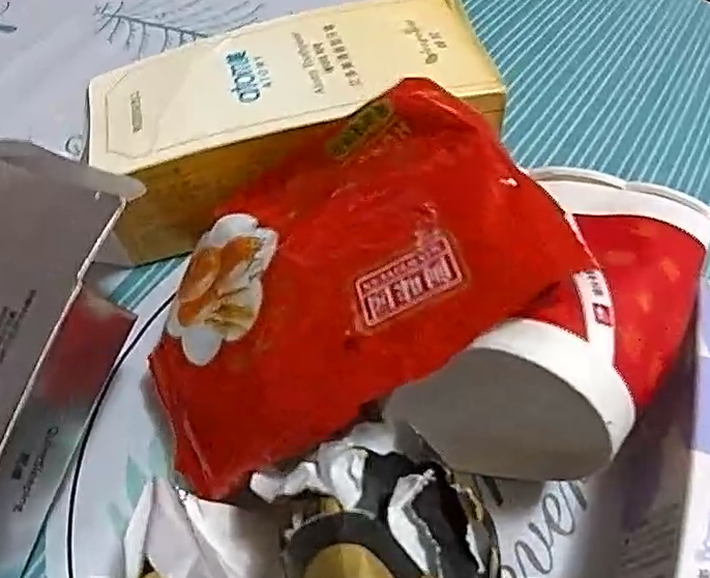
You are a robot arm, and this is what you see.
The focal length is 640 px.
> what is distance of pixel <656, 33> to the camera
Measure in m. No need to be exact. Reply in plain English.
Looking through the camera, pixel <656, 33> is about 0.26 meters away.
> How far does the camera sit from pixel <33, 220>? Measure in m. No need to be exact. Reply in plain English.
In camera coordinates, pixel <33, 220> has a depth of 0.13 meters.
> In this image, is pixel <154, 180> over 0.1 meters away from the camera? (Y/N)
Y
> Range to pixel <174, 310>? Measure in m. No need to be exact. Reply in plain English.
From where the picture was taken, pixel <174, 310> is about 0.14 meters away.
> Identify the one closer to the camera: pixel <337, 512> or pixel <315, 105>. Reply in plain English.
Looking at pixel <337, 512> and pixel <315, 105>, what sits nearer the lens is pixel <337, 512>.
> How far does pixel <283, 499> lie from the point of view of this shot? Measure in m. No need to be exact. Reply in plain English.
In this image, the depth of pixel <283, 499> is roughly 0.11 meters.
